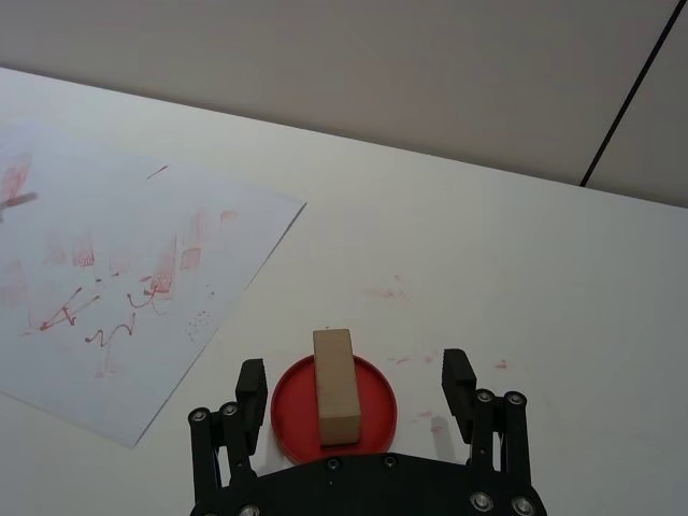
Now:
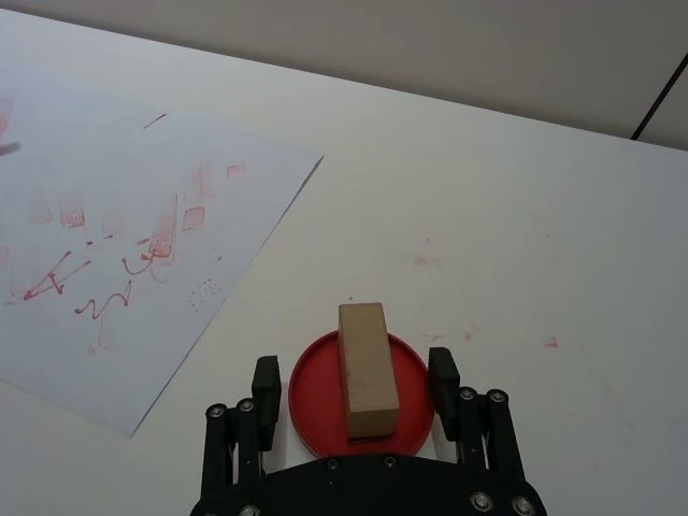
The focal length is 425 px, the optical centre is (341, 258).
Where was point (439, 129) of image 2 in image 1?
[409, 178]
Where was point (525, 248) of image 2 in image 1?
[482, 283]
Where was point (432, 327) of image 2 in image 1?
[398, 352]
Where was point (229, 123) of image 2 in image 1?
[224, 173]
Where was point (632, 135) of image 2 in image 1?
[580, 183]
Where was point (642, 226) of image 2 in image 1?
[586, 262]
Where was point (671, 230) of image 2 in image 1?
[611, 266]
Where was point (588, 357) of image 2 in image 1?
[534, 377]
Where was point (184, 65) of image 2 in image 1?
[184, 121]
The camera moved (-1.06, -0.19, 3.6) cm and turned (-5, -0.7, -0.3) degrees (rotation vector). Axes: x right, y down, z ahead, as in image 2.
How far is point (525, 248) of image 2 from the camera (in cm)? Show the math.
In image 1: (482, 283)
Lens distortion: small
Corrected for the turn = (482, 283) rotated by (5, 0.7, 0.3) degrees = (488, 247)
Disparity in x = 488 − 525 = -37 px
Pixels from centre = 488 − 341 = 147 px
Depth = (focal length × move right − pixels from centre × move ahead) ÷ disparity = (425 × (-1.06) − 147 × 3.6) ÷ (-37) = (-450.5 − 529.2) ÷ (-37) = -979.7 ÷ (-37) = 26.5 cm
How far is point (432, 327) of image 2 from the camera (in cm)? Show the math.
In image 1: (398, 352)
Lens distortion: small
Corrected for the turn = (398, 352) rotated by (5, 0.7, 0.3) degrees = (402, 314)
Disparity in x = 402 − 432 = -30 px
Pixels from centre = 402 − 341 = 61 px
Depth = (focal length × move right − pixels from centre × move ahead) ÷ disparity = (425 × (-1.06) − 61 × 3.6) ÷ (-30) = (-450.5 − 219.6) ÷ (-30) = -670.1 ÷ (-30) = 22.3 cm
